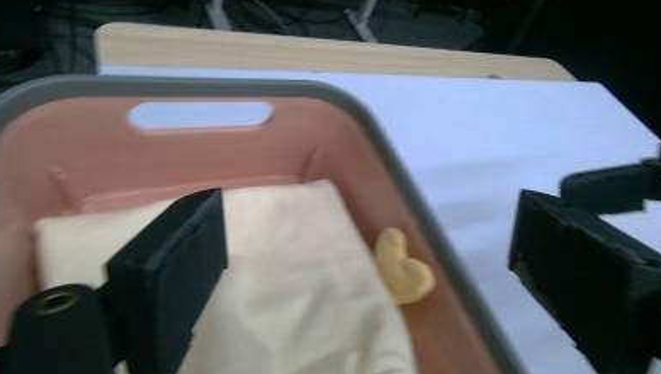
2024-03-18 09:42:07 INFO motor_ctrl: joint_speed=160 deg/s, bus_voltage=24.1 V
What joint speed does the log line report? The log line reports a joint speed of 160 deg/s.
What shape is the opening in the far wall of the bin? It is a long, narrow slot with rounded ends.
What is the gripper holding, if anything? The gripper doesn't appear to be holding anything.
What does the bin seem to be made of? Plastic, by the look of it
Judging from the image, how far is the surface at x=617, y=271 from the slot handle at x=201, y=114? Approximately 12.1in.
